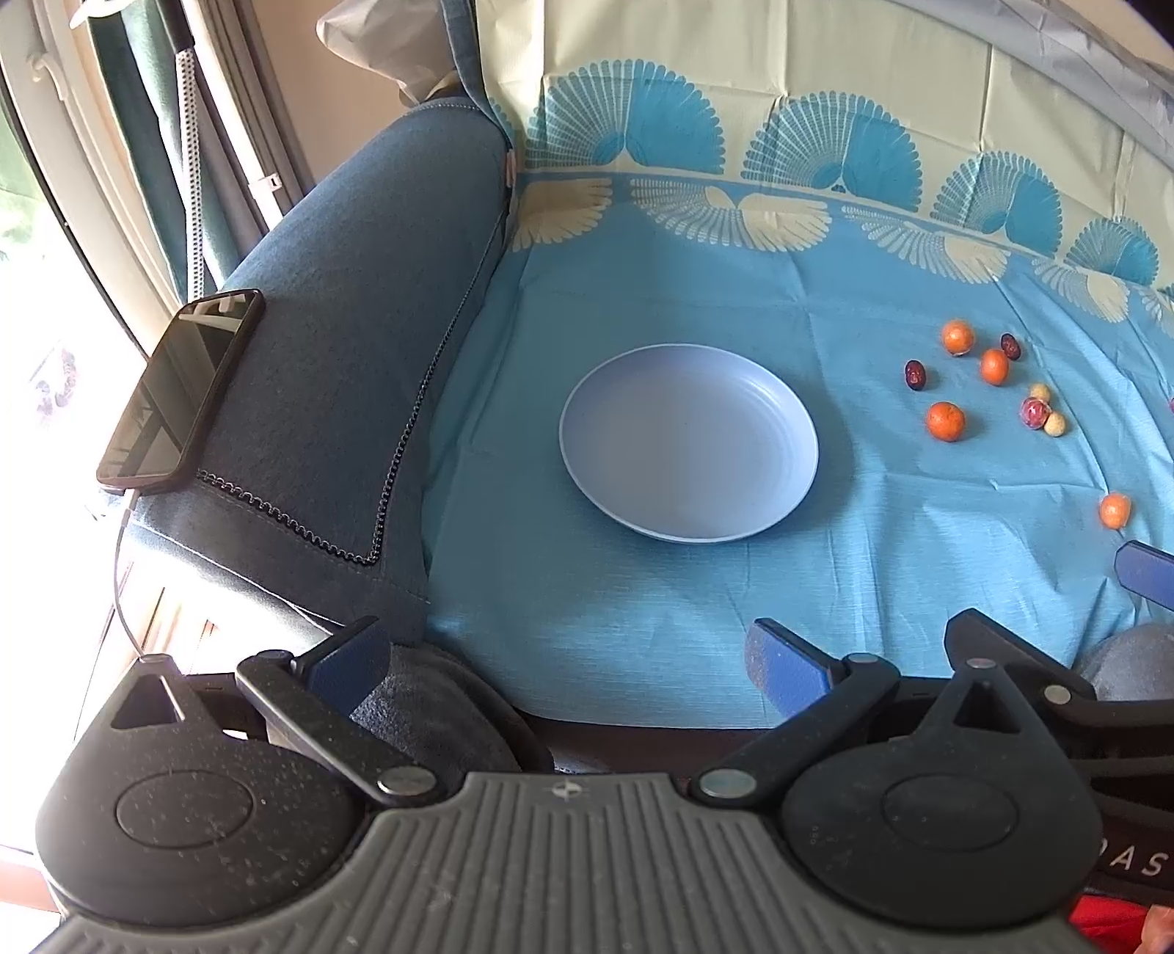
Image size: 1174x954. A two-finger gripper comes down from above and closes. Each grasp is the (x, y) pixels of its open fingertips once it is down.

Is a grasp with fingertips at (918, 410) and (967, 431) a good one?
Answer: Yes

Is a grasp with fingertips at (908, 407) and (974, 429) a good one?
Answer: Yes

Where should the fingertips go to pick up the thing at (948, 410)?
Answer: [[933, 397], [943, 455]]

